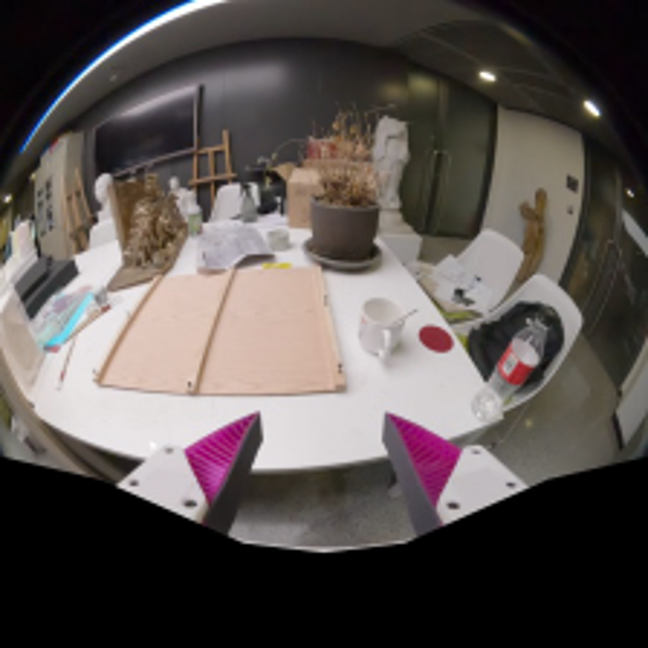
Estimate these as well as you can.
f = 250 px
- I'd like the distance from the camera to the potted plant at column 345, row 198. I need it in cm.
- 70cm.
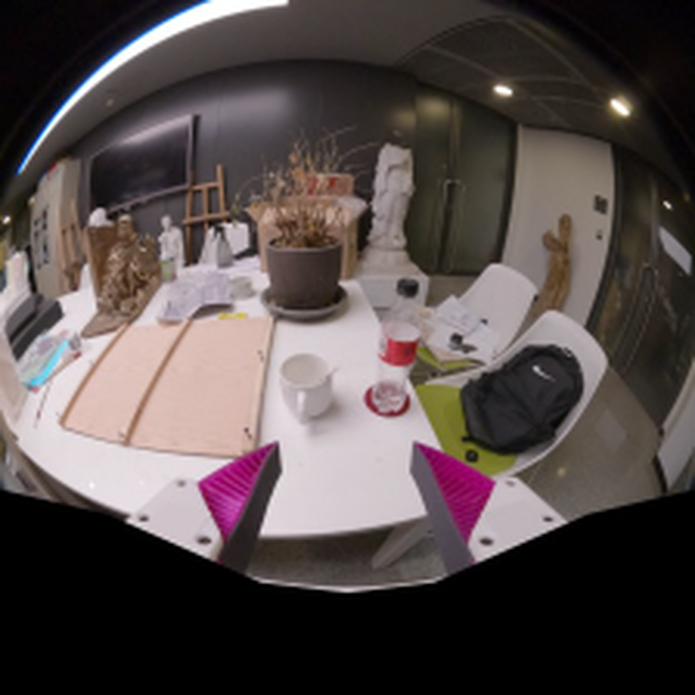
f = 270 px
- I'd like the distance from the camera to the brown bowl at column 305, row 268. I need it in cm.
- 69cm.
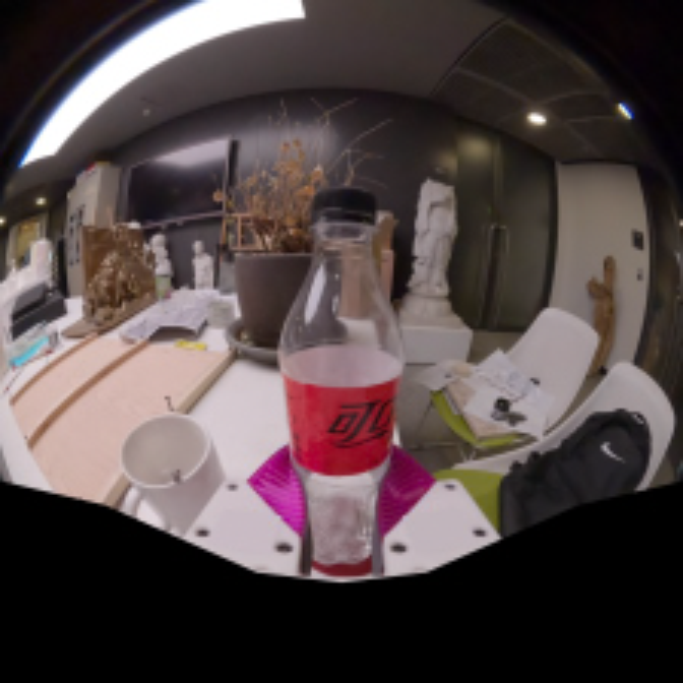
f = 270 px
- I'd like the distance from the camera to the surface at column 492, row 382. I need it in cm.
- 94cm.
